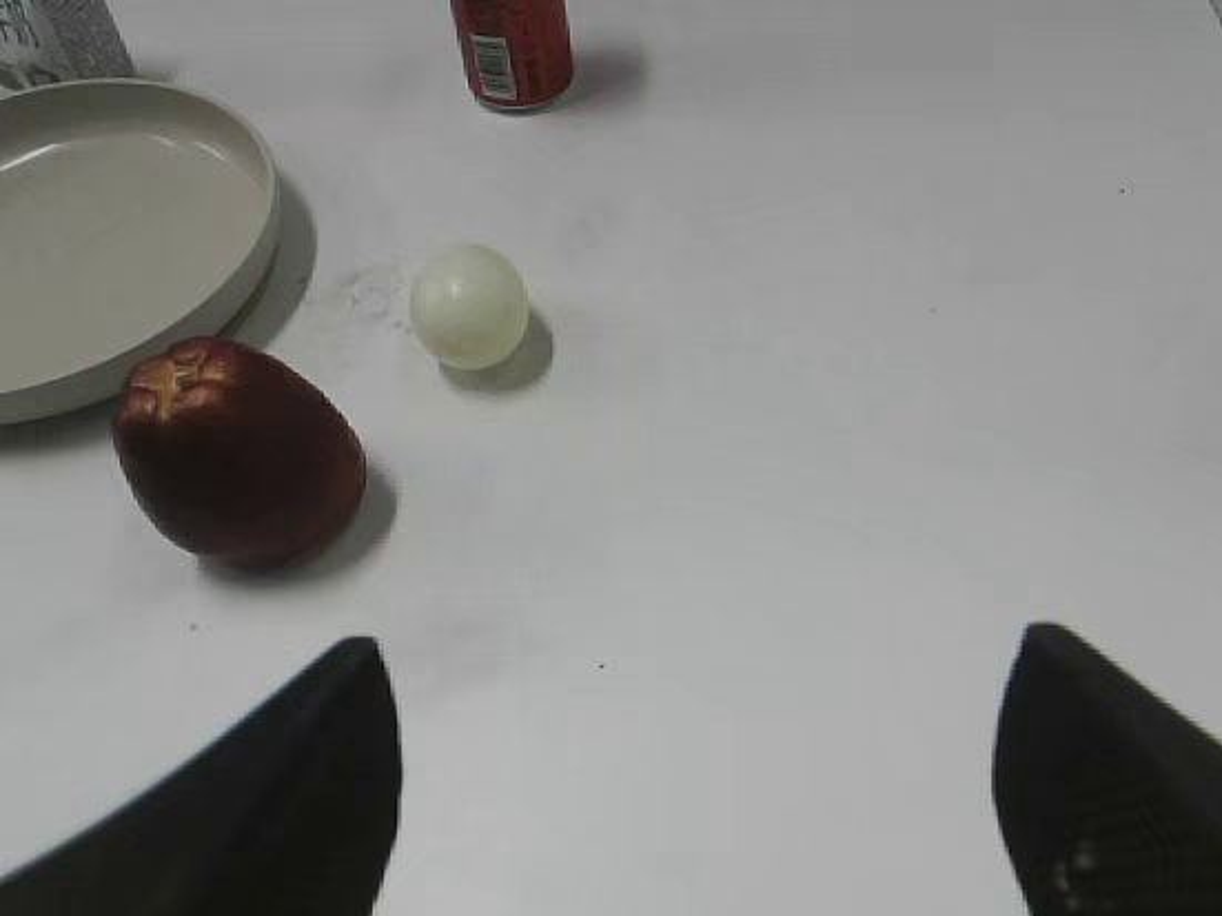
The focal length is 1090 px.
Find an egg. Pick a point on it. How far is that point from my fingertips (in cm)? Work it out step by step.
Where the fingertips would meet: pixel (703, 720), depth ≈ 12.1 cm
Egg: pixel (471, 307), depth ≈ 41.0 cm
Ahead = object depth - fingertip depth = 41.0 - 12.1 = 28.9 cm
Right of the fingertips ≈ -9.0 cm
Down from the fingertips ≈ -9.5 cm
Total distance = sqrt(ahead^2 + right^2 + down^2) = sqrt(28.9^2 + (-9.0)^2 + (-9.5)^2) = 31.7 cm
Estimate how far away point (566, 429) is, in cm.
42.4
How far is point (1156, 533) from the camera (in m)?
0.38
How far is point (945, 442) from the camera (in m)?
0.41
